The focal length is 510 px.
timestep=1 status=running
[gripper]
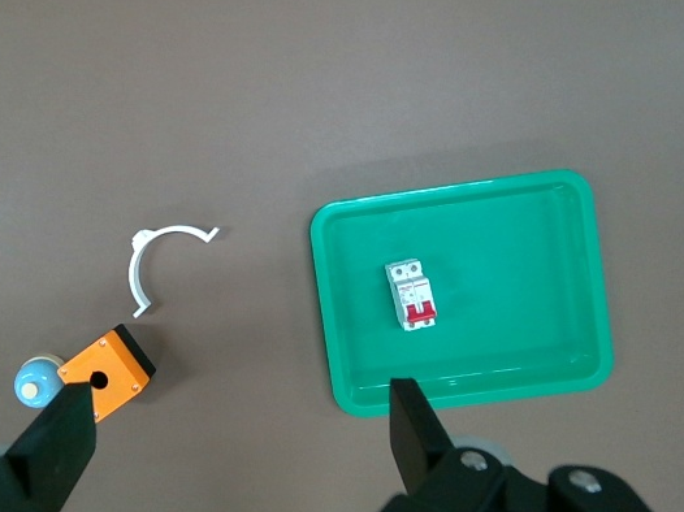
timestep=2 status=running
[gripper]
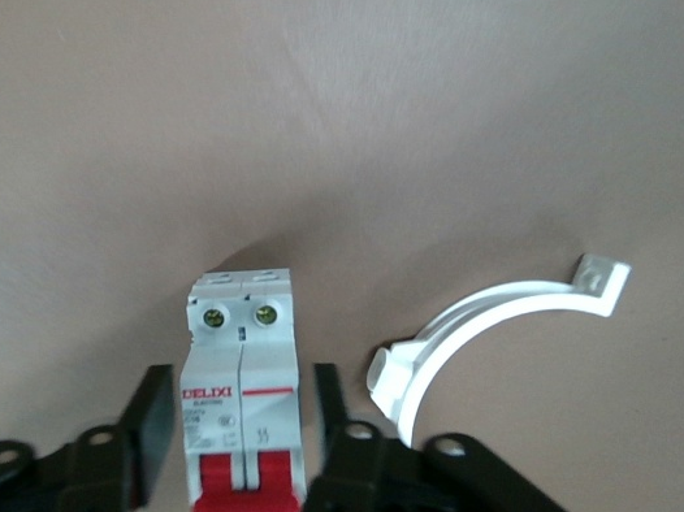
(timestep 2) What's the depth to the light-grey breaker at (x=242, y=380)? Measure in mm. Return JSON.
{"value_mm": 148}
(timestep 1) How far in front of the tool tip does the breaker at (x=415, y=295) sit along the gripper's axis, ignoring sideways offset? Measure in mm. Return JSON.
{"value_mm": 383}
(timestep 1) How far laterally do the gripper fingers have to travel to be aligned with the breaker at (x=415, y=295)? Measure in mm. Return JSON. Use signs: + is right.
{"right_mm": 170}
